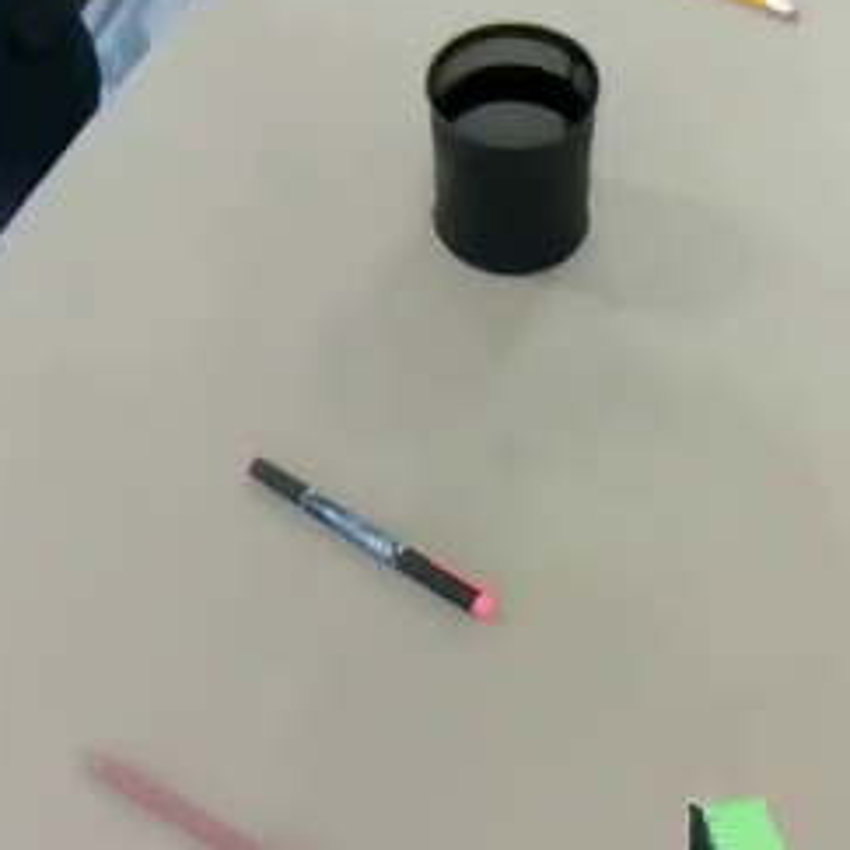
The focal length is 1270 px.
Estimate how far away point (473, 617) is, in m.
0.56
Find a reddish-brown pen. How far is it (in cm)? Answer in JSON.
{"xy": [127, 781], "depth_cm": 54.9}
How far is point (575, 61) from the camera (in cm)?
58.0
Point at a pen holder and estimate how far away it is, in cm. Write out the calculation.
Location: (508, 85)
Opposite edges: (512, 26), (512, 274)
Size in the image = 274 - 26 = 248 px
Real size ≈ 12.6 cm
Depth = focal length * real size / size in the image = 1270 * 12.6 / 248 = 64.5 cm
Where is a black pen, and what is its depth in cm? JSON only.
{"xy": [383, 547], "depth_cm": 57.6}
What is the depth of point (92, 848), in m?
0.54
